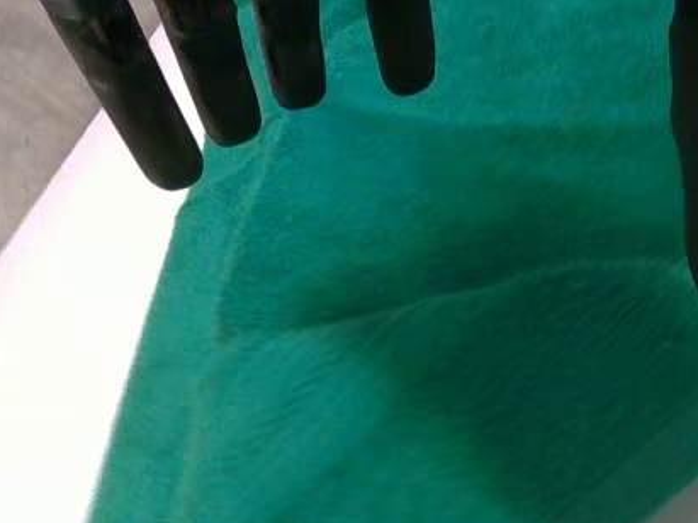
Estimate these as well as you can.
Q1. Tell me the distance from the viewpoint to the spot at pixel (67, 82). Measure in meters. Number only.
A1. 0.700

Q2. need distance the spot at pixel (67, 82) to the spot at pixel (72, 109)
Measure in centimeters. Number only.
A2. 2.7

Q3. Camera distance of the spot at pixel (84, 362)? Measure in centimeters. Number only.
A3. 44.3

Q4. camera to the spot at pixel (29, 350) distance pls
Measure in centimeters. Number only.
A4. 51.1

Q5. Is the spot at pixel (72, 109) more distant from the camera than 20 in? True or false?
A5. True

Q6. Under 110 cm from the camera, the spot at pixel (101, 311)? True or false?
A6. True

